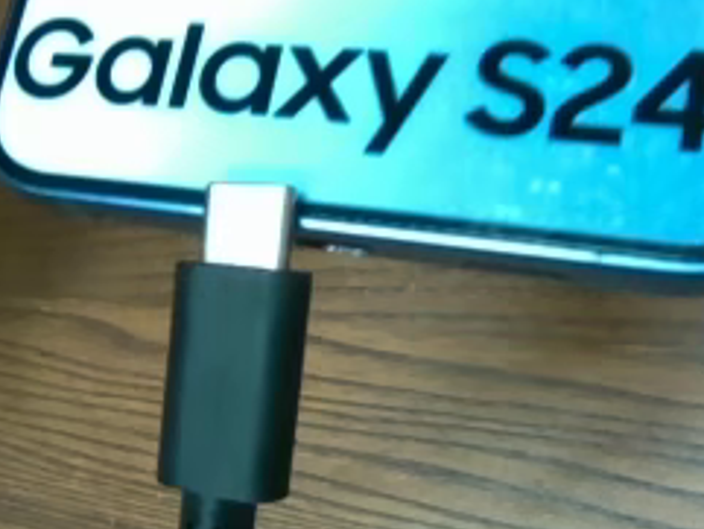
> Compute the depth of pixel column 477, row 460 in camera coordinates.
approximately 27.1cm
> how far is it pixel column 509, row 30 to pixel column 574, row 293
approximately 19.8cm
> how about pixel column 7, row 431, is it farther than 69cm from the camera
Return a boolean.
false
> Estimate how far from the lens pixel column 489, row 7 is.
approximately 8.5cm
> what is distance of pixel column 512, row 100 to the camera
approximately 8.2cm
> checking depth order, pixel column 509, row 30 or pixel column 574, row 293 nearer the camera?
pixel column 509, row 30
